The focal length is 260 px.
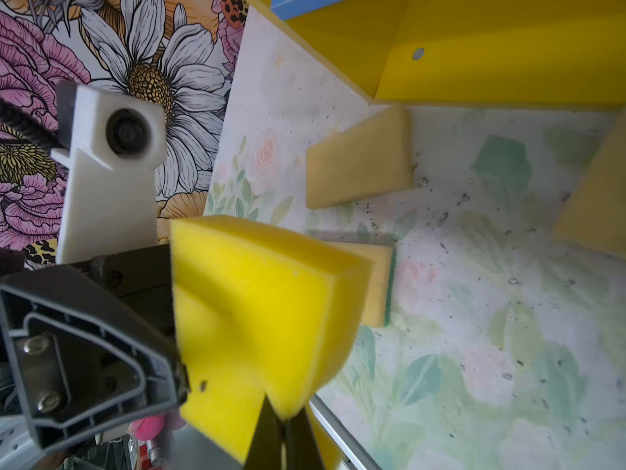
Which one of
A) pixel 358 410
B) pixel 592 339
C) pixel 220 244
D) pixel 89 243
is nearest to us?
pixel 220 244

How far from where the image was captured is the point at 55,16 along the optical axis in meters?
0.367

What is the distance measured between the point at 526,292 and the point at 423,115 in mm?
158

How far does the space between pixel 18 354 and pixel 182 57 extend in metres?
0.569

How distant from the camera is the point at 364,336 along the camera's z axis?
26.9 centimetres

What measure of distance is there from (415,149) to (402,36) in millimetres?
101

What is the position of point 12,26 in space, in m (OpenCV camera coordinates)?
(-0.426, -0.278, 0.340)

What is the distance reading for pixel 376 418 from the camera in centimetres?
25.1

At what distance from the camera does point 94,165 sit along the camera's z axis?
0.363ft

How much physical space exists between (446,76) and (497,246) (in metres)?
0.134

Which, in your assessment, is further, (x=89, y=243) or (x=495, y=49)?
(x=495, y=49)

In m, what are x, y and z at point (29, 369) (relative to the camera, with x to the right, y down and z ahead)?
(-0.098, 0.043, 0.077)

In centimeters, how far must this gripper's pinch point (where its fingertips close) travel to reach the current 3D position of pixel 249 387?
1.7

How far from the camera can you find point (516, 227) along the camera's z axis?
203mm

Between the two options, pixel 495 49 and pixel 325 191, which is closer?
pixel 495 49

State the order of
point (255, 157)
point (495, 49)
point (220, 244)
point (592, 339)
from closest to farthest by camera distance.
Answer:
point (220, 244)
point (592, 339)
point (495, 49)
point (255, 157)

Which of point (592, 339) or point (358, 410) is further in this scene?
point (358, 410)

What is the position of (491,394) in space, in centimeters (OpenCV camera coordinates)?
(12.6, 10.7, 19.9)

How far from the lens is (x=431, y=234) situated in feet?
0.785

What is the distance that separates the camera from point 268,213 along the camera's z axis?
0.399 metres

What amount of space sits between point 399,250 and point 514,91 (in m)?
0.132

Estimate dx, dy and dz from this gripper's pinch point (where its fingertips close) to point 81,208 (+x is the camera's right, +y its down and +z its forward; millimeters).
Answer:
(-96, -67, 21)

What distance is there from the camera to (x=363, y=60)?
0.837ft

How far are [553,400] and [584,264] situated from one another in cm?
8.1

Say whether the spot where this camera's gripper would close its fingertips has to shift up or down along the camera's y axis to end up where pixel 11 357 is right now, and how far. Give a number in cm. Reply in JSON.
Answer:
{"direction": "up", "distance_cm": 1.7}

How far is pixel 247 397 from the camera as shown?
0.080 meters

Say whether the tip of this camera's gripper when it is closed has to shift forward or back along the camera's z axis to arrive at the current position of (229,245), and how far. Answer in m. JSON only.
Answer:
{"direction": "back", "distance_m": 0.018}
